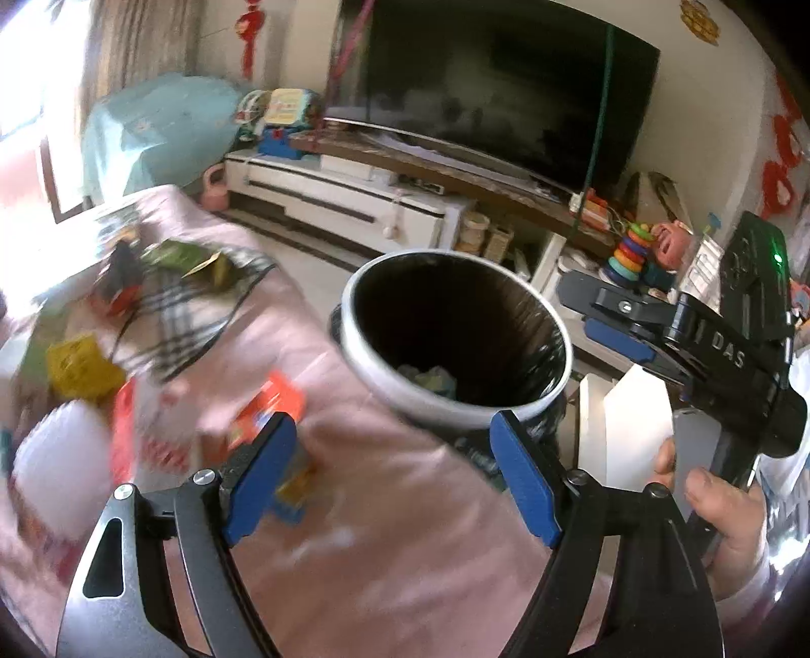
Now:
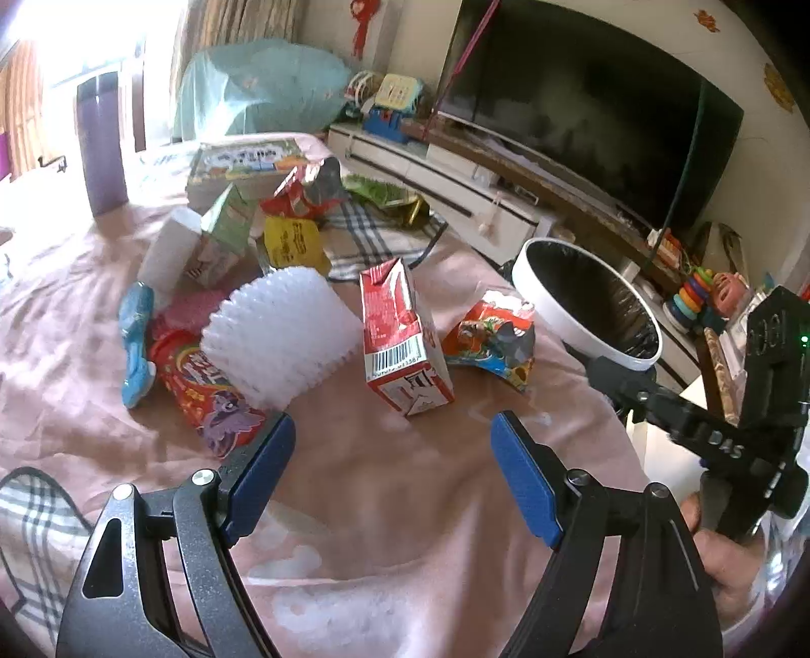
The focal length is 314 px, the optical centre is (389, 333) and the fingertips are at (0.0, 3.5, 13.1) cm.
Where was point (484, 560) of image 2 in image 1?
out of view
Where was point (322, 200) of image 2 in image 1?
[123, 291]
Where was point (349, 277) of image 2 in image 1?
[142, 379]
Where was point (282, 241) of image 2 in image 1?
[62, 370]
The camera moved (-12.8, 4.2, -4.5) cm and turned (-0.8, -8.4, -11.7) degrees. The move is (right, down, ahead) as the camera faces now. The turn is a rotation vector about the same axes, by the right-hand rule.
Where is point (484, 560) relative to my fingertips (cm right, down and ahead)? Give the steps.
Same point in image 1: out of view, so can't triangulate
Depth by eye: about 12.6 cm
Right of the camera: about 5.0 cm
Down from the camera: about 11.8 cm
From the fingertips = (right, down, depth) - fingertips = (5.0, 11.8, 12.6) - (0.0, 3.5, 13.1) = (5.0, 8.3, -0.5) cm
Between the fingers? no
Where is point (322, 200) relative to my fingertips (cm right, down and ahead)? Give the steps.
Same point in image 1: (123, 291)
Lens distortion: too large to triangulate
Depth by eye: about 26.5 cm
Right of the camera: about -6.1 cm
Down from the camera: about -12.2 cm
From the fingertips = (right, down, depth) - fingertips = (-6.1, -12.2, 26.5) - (0.0, 3.5, 13.1) = (-6.1, -15.7, 13.4) cm
Between the fingers? no
